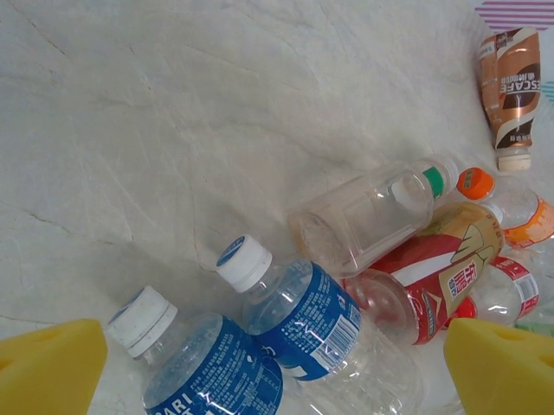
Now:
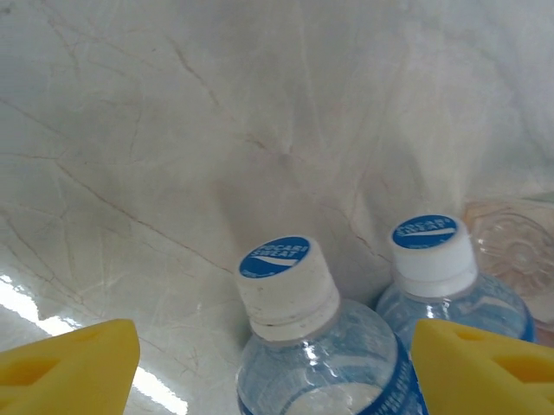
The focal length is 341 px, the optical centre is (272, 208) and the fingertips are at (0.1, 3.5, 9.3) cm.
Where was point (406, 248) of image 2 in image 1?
[219, 266]
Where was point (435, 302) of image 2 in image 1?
[254, 289]
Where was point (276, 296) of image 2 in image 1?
[125, 327]
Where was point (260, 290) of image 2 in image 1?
[115, 328]
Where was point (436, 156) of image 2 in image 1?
[246, 197]
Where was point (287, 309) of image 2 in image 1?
[135, 332]
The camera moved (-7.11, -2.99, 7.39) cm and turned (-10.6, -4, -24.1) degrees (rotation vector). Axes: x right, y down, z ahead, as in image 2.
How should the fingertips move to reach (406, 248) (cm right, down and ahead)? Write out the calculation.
Same point in image 1: (219, 266)
Lens distortion: small
Without the rotation = (219, 266) rotated by (10.6, 4, 24.1) degrees = (237, 183)
Shift in x = 237 - 406 = -169 px
Pixels from centre = 237 - 272 = -35 px
Depth = (focal length * move right - pixels from centre * move ahead) / shift = (341 * (-7.11) - (-35) * 7.39) / (-169) = (-2424.51 - (-258.65)) / (-169) = -2165.86 / (-169) = 12.8 cm
Right of the camera = (x - centre x) * depth / focal length = (406 - 272) * 12.8 / 341 = 5.0 cm
Down from the camera = (y - centre y) * depth / focal length = (248 - 208) * 12.8 / 341 = 1.5 cm
Offset = (right, down, depth) - fingertips = (5.0, 1.5, 12.8) - (0.1, 3.5, 9.3) = (4.9, -2.0, 3.5) cm
Between the fingers? no
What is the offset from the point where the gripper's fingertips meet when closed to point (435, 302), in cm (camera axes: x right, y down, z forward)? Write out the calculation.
Same point in image 1: (254, 289)
Lens distortion: small
Without the rotation = (254, 289) rotated by (10.6, 4, 24.1) degrees = (260, 217)
Shift in x = 260 - 435 = -175 px
Pixels from centre = 260 - 272 = -12 px
Depth = (focal length * move right - pixels from centre * move ahead) / shift = (341 * (-7.11) - (-12) * 7.39) / (-175) = (-2424.51 - (-88.68)) / (-175) = -2335.83 / (-175) = 13.3 cm
Right of the camera = (x - centre x) * depth / focal length = (435 - 272) * 13.3 / 341 = 6.4 cm
Down from the camera = (y - centre y) * depth / focal length = (302 - 208) * 13.3 / 341 = 3.7 cm
Offset = (right, down, depth) - fingertips = (6.4, 3.7, 13.3) - (0.1, 3.5, 9.3) = (6.3, 0.2, 4.0) cm
Between the fingers? no
